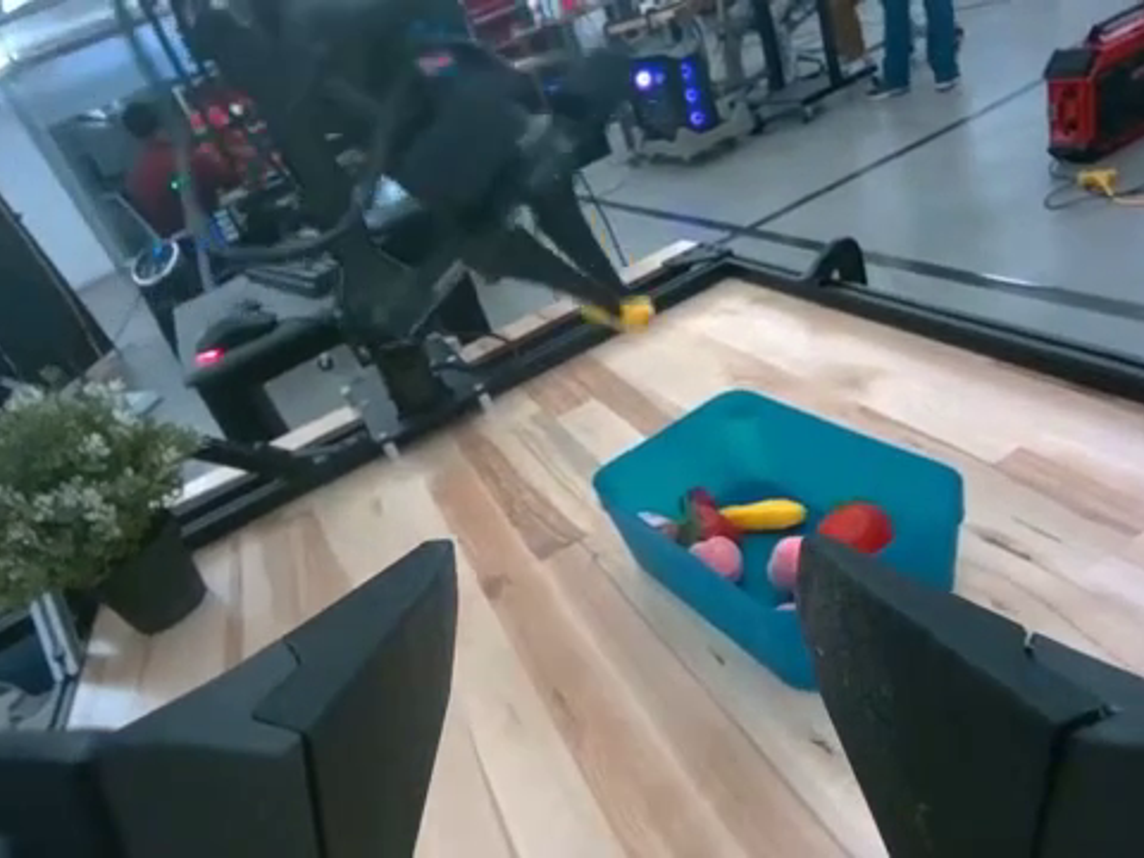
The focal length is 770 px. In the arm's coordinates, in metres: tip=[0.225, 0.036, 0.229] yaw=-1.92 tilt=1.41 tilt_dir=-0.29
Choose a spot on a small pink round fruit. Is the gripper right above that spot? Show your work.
Small pink round fruit: at (778, 575)
Going straight down, the gripper lands: below the picture
Error right in the picture ≈ 0.043 m
Error up in the picture ≈ 0.245 m
Picture right, in the arm's axes = (cos(yaw), sin(yaw)) = (cos(-1.92), sin(-1.92)) = (-0.342, -0.940)
Picture up, in the arm's axes = (-sin(yaw), cos(yaw)) = (0.940, -0.342)
Move = error right × picture right + error up × picture up = 0.043 × (-0.342, -0.940) + 0.245 × (0.940, -0.342) = (0.216, -0.124) m
New position = tip + move = (0.225, 0.036) + (0.216, -0.124) = (0.441, -0.088) m
Length of the move = √(0.216² + (-0.124)²) = 0.249 m
Lined up (within 0.02 m)? 0.249 ≥ 0.02, so no
